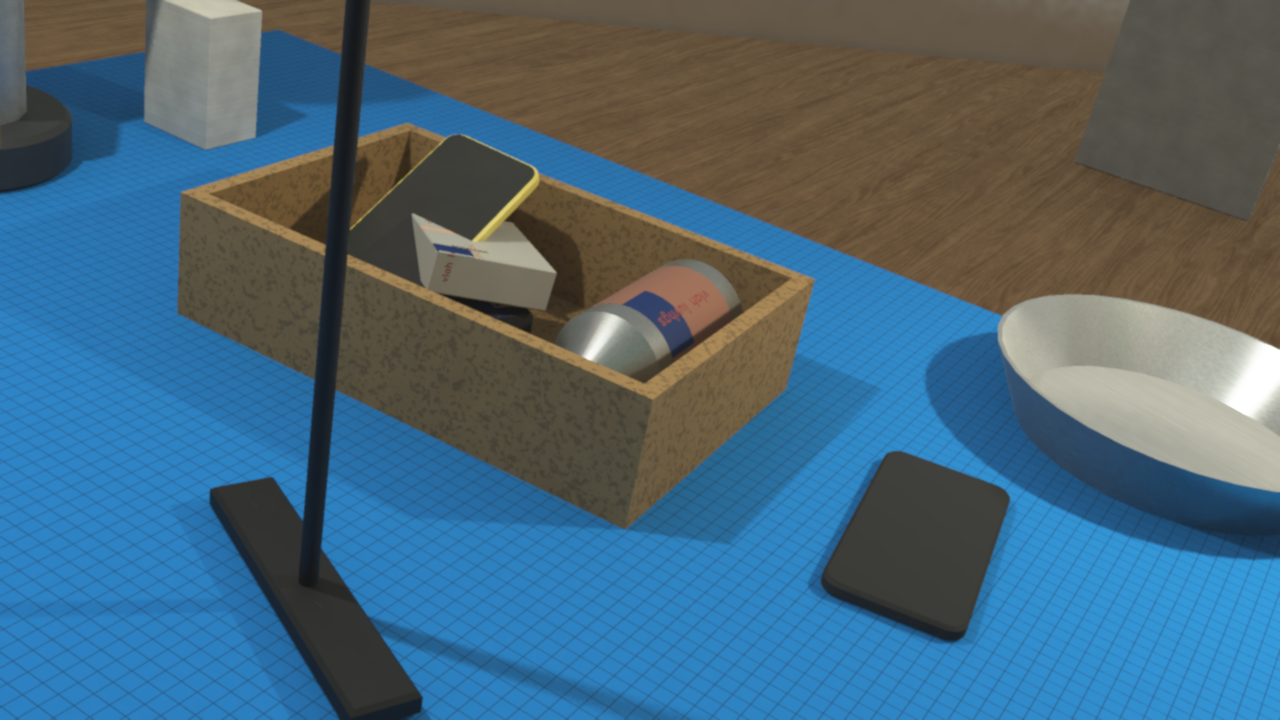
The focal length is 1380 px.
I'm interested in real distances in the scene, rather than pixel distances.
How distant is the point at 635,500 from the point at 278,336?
22.5cm

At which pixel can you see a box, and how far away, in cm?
(202,70), 98.0 cm

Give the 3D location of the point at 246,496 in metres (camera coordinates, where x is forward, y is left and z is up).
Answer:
(0.627, 0.179, -0.062)

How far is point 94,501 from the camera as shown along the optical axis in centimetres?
62.3

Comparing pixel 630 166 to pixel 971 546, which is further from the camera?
pixel 630 166

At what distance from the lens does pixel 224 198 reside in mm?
770

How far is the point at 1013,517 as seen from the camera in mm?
756

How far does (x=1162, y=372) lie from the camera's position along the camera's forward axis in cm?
94.7

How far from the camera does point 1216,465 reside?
0.847m

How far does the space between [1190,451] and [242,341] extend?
0.575 metres

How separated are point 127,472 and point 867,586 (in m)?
0.354

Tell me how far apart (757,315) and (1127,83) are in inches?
122.73

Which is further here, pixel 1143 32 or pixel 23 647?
pixel 1143 32

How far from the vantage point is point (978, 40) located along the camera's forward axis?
4.496 meters

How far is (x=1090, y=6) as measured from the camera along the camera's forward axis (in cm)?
456.5

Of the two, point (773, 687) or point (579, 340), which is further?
point (579, 340)

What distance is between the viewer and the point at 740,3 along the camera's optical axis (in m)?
4.171

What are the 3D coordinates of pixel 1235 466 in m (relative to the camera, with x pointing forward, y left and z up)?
(0.850, -0.368, -0.066)
